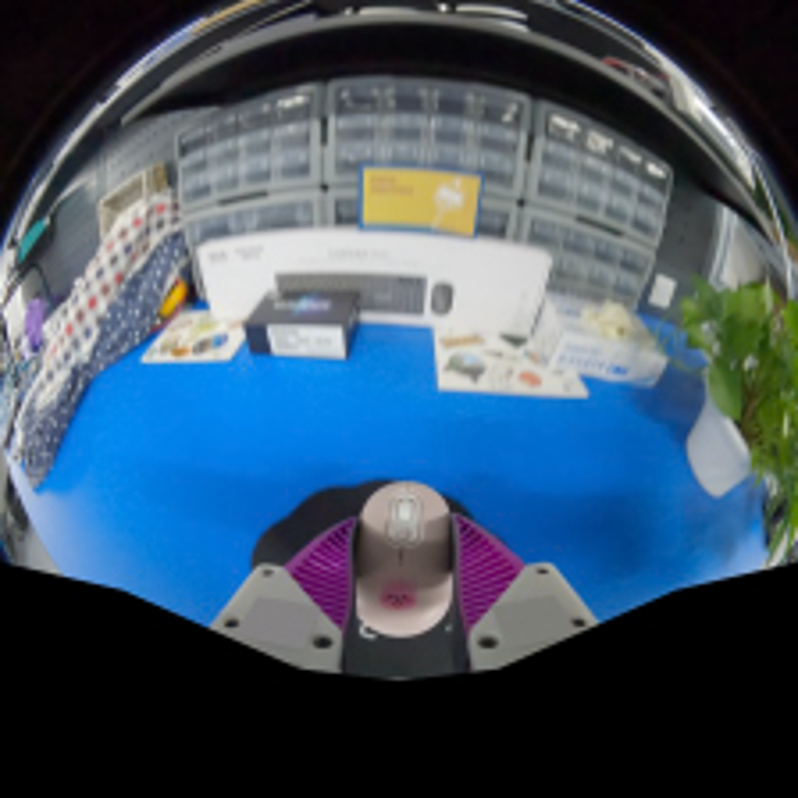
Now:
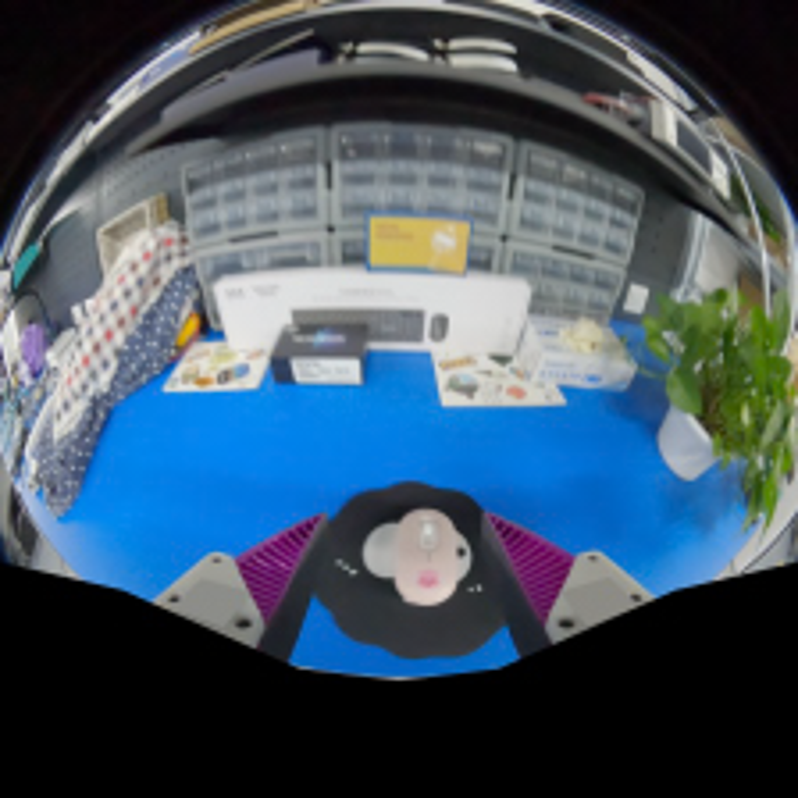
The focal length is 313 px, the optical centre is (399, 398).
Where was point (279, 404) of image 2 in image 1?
[255, 379]
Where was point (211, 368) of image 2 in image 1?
[190, 338]
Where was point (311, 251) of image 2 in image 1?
[303, 211]
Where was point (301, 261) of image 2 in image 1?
[290, 223]
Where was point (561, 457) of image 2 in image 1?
[579, 460]
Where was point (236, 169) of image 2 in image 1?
[229, 129]
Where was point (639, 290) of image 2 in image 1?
[665, 282]
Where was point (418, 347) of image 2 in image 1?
[417, 320]
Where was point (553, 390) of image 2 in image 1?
[574, 379]
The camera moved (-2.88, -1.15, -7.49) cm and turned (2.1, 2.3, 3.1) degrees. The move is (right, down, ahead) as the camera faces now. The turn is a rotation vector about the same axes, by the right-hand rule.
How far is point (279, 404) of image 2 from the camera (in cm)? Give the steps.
Same point in image 1: (255, 379)
Lens distortion: too large to triangulate
Depth by eye: about 44.3 cm
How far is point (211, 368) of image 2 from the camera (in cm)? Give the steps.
Same point in image 1: (190, 338)
Lens distortion: too large to triangulate
Depth by eye: about 50.1 cm
